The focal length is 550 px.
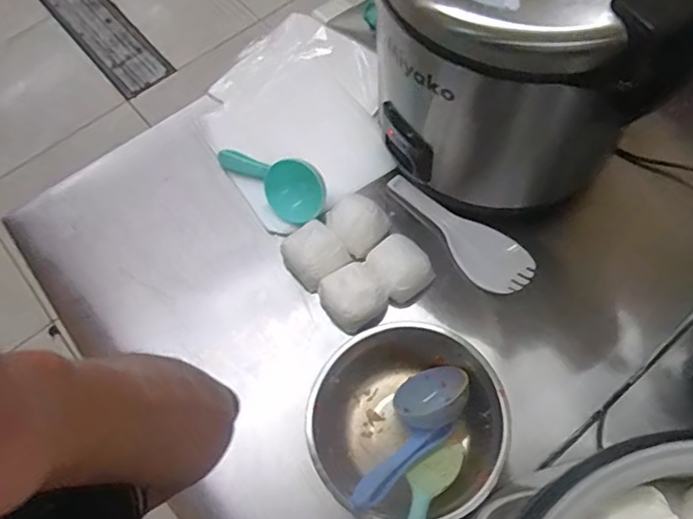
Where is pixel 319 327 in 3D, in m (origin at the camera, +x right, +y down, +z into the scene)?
(-0.038, 0.097, 0.787)

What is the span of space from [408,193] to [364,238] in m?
0.130

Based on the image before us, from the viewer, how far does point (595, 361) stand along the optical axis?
0.724 metres

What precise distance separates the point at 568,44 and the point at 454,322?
0.392 m

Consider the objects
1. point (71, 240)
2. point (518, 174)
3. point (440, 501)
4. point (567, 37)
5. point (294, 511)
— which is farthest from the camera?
point (71, 240)

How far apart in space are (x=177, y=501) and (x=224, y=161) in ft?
1.627

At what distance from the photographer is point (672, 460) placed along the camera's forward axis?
14.69 inches

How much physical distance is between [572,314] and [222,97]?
688 millimetres

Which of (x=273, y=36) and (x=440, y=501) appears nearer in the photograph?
(x=440, y=501)

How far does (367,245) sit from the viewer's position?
2.621 ft

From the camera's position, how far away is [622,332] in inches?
28.66

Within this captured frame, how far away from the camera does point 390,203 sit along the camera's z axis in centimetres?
88.4

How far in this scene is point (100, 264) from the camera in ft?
3.088

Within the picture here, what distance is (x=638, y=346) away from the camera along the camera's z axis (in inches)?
28.40

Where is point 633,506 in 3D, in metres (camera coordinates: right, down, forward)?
(0.207, 0.179, 0.385)

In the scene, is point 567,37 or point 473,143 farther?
point 473,143

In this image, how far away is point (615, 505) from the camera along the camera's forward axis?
38.8cm

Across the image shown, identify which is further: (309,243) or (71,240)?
(71,240)

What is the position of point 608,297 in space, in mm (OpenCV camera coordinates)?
(364, 53, 743)

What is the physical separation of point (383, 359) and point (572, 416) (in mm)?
258

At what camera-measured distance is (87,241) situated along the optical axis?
951 mm

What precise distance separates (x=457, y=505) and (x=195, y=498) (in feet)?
1.084

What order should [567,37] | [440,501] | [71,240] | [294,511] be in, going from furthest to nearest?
[71,240] → [294,511] → [440,501] → [567,37]
